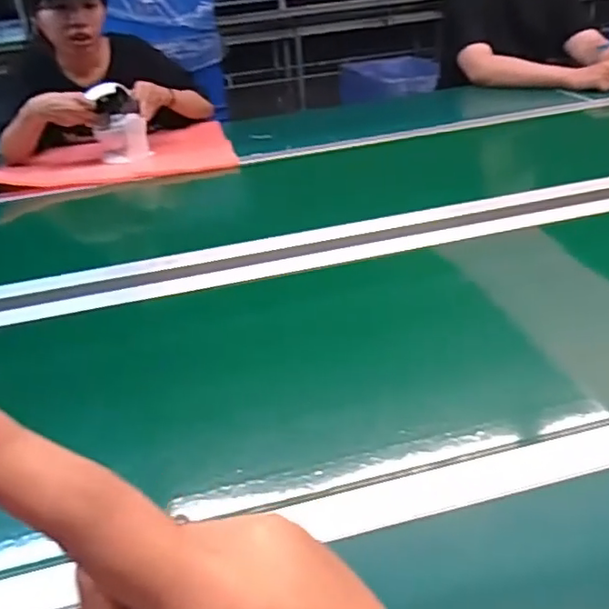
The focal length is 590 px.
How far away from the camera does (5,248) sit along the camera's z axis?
1305 mm

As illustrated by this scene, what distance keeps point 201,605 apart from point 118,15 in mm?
2470

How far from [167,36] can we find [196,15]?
0.478ft

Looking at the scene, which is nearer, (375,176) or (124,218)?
(124,218)

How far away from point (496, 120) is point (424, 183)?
291mm

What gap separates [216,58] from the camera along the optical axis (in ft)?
7.654

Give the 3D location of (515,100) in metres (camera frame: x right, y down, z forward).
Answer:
(0.595, -0.574, 1.669)

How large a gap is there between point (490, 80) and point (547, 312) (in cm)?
106.6

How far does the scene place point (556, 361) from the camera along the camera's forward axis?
80.7 cm

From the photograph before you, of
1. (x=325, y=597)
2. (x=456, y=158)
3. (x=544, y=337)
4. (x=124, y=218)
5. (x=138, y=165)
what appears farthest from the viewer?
(x=456, y=158)

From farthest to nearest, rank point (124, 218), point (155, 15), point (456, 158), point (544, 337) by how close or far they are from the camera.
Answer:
point (155, 15) → point (456, 158) → point (124, 218) → point (544, 337)

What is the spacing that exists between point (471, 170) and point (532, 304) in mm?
1081

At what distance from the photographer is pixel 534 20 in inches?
69.83

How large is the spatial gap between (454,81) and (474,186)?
381mm

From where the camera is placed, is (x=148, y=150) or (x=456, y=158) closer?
(x=148, y=150)

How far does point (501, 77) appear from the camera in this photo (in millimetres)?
1623

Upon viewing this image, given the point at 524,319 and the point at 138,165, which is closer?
the point at 524,319

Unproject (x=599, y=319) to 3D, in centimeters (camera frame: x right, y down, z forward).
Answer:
(39.0, 2.0, 78.5)

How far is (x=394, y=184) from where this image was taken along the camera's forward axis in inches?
73.25

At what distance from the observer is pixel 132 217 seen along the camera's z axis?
1464 millimetres

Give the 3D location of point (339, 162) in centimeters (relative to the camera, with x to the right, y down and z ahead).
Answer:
(10.7, -43.6, 181.5)

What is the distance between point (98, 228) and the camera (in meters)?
1.406

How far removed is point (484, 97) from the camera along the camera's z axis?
1.771 metres
